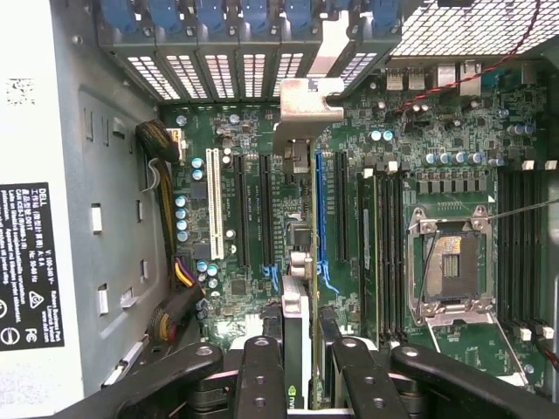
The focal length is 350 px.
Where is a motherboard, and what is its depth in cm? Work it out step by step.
Location: (417, 266)
Endpoints: (175, 232), (541, 232)
Size in the image = 541 - 175 = 366 px
Real size ≈ 31.5 cm
Distance = focal length · real size / size in the image = 350 · 31.5 / 366 = 30.1 cm
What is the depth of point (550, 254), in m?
0.302
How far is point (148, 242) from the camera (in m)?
0.235
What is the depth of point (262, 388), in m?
0.080
